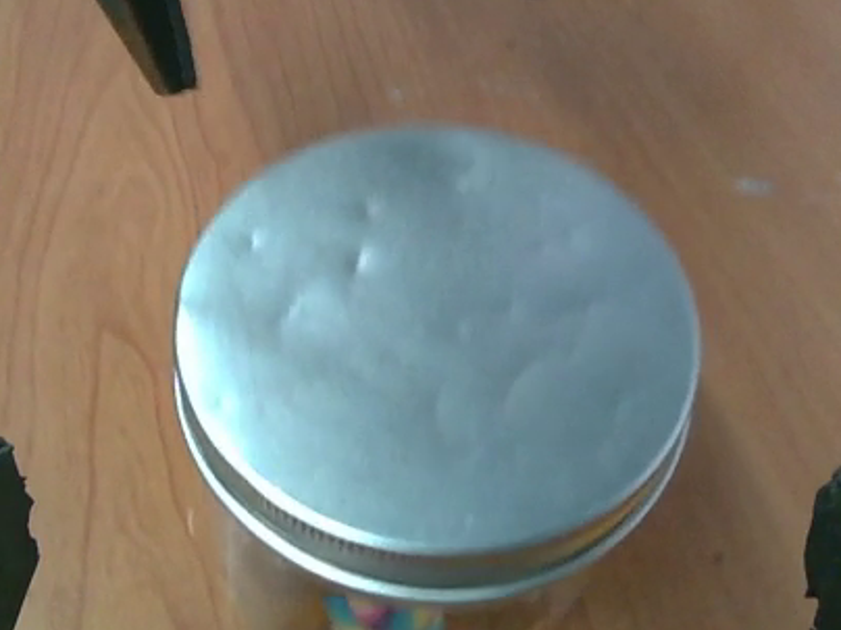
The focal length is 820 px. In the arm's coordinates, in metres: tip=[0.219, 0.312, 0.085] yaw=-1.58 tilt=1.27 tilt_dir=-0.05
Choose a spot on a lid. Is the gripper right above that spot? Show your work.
Lid: at (440, 350)
Where the gripper would land: (414, 539)
Error right in the picture ≈ 0.003 m
Error up in the picture ≈ 0.029 m
Picture right, in the arm's axes = (cos(yaw), sin(yaw)) = (cos(-1.58), sin(-1.58)) = (-0.009, -1.000)
Picture up, in the arm's axes = (-sin(yaw), cos(yaw)) = (1.000, -0.009)
Move = error right · picture right + error up · picture up = 0.003 · (-0.009, -1.000) + 0.029 · (1.000, -0.009) = (0.029, -0.003) m
Target = tip + move = (0.219, 0.312) + (0.029, -0.003) = (0.248, 0.309) m
Length of the move = √(0.029² + (-0.003)²) = 0.029 m
Lined up (within 0.02 m)? 0.029 ≥ 0.02, so no
